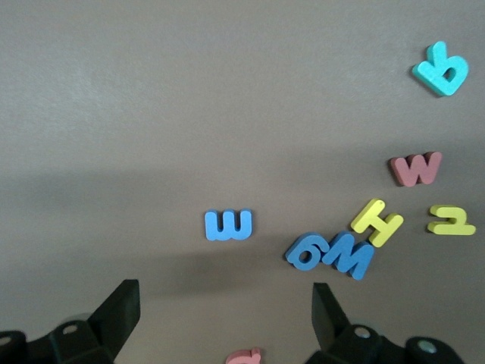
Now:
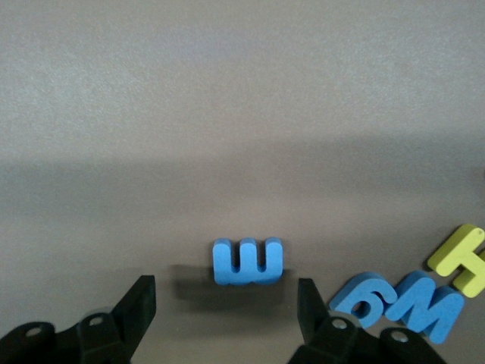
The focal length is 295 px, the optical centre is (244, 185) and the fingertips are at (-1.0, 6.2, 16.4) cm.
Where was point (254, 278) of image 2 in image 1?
[233, 235]
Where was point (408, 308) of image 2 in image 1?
[337, 255]
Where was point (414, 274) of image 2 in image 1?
[341, 232]
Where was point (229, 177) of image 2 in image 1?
[216, 168]
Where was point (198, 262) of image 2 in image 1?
[195, 225]
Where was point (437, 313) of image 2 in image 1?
[356, 258]
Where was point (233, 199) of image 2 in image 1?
[218, 182]
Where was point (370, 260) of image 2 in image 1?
[311, 223]
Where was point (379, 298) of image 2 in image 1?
[317, 248]
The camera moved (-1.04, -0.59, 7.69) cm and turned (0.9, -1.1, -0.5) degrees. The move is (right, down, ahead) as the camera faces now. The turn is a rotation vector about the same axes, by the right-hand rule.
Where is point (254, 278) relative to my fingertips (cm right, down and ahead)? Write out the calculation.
Same point in image 1: (233, 235)
Lens distortion: small
With the camera's turn undone = (233, 235) rotated by (-0.9, 1.1, 0.5) degrees = (238, 240)
Parallax in y = 240 - 278 = -38 px
Pixels from centre = 240 - 185 = 55 px
Depth = (focal length * move down - pixels from centre * move ahead) / parallax = (295 * (-0.59) - 55 * 7.69) / (-38) = (-174.05 - 422.95) / (-38) = -597 / (-38) = 15.7 cm
Right of the camera = (x - centre x) * depth / focal length = (254 - 244) * 15.7 / 295 = 0.5 cm
Down from the camera = (y - centre y) * depth / focal length = (278 - 185) * 15.7 / 295 = 4.9 cm
From the fingertips = (right, down, depth) - fingertips = (0.5, 4.9, 15.7) - (-1.0, 6.2, 16.4) = (1.5, -1.3, -0.7) cm
Between the fingers? maybe
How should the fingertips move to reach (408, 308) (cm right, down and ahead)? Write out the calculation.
Same point in image 1: (337, 255)
Lens distortion: small
With the camera's turn undone = (337, 255) rotated by (-0.9, 1.1, 0.5) degrees = (343, 261)
Parallax in x = 343 - 408 = -65 px
Pixels from centre = 343 - 244 = 99 px
Depth = (focal length * move right - pixels from centre * move ahead) / parallax = (295 * (-1.04) - 99 * 7.69) / (-65) = (-306.8 - 761.31) / (-65) = -1068.11 / (-65) = 16.4 cm
Right of the camera = (x - centre x) * depth / focal length = (408 - 244) * 16.4 / 295 = 9.1 cm
Down from the camera = (y - centre y) * depth / focal length = (308 - 185) * 16.4 / 295 = 6.8 cm
From the fingertips = (right, down, depth) - fingertips = (9.1, 6.8, 16.4) - (-1.0, 6.2, 16.4) = (10.1, 0.6, 0.0) cm
Between the fingers? no
